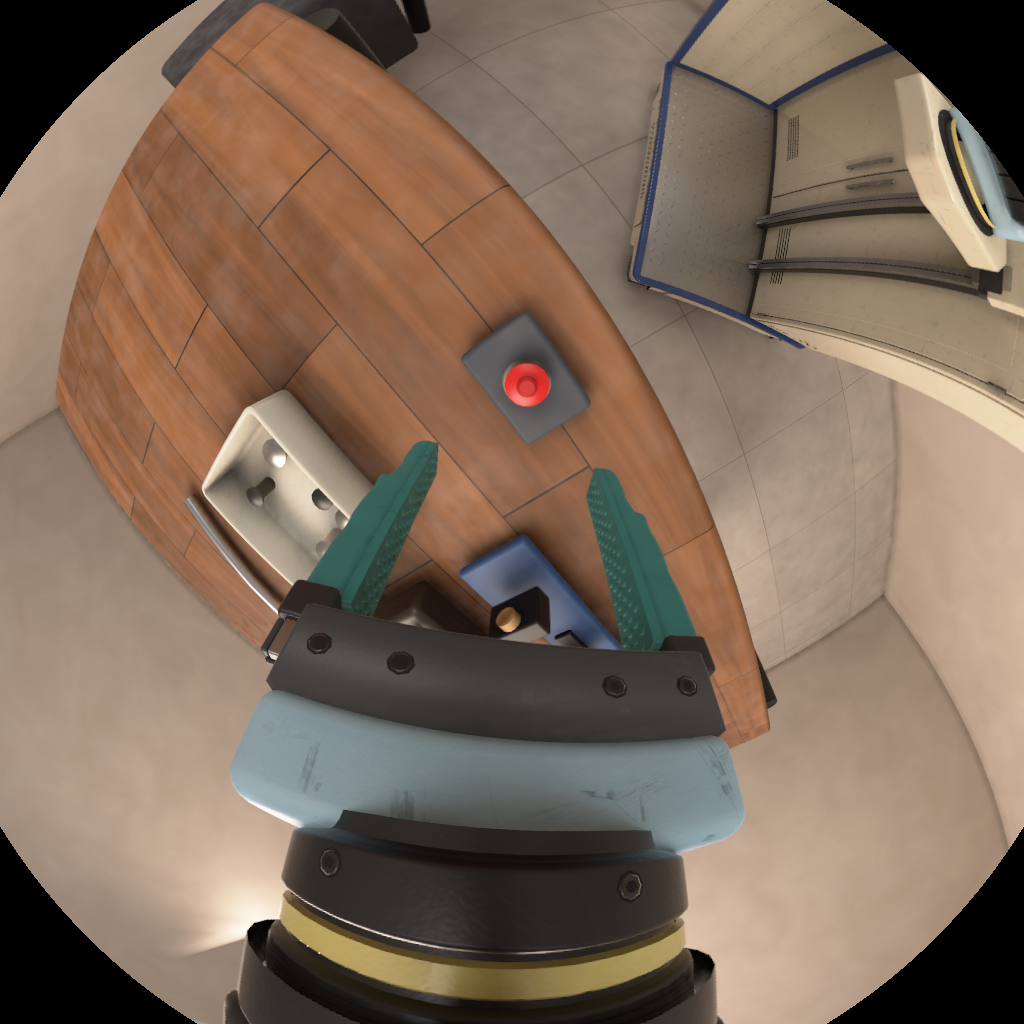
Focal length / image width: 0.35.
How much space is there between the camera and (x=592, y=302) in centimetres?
22.7

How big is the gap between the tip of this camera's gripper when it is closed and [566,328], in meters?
0.139

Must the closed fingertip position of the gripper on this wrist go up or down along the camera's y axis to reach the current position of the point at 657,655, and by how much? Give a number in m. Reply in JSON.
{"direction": "down", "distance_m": 0.048}

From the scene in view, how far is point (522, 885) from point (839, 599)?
2572mm

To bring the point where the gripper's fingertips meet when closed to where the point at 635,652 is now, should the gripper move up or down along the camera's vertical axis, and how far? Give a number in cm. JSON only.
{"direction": "down", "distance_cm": 4.7}

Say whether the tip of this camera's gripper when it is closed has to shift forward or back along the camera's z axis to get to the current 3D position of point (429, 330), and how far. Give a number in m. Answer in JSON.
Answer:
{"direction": "forward", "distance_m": 0.075}

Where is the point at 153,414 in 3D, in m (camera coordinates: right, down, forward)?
(-0.431, -0.117, 0.271)

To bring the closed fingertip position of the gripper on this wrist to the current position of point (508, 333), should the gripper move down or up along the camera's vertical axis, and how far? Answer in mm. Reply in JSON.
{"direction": "up", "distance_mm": 102}

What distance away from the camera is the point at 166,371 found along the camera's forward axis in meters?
0.245

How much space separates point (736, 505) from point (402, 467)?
1.442m

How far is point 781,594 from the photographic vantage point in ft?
4.925

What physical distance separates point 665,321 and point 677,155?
0.513 m

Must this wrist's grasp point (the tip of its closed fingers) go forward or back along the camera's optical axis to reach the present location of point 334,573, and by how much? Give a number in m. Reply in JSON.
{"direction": "back", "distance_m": 0.086}

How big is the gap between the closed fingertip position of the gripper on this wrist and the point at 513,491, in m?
0.145

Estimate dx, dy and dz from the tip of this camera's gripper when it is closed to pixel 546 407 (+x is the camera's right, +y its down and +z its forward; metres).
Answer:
(0.024, -0.056, 0.086)

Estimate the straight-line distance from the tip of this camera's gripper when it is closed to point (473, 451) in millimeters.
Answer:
134

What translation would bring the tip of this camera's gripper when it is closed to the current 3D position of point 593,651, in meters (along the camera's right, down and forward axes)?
(0.014, 0.045, -0.104)

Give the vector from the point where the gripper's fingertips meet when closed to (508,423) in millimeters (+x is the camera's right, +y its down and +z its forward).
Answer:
(-4, -50, 113)

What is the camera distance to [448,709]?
49 mm

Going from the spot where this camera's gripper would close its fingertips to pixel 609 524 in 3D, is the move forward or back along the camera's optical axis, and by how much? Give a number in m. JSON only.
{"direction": "back", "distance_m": 0.038}
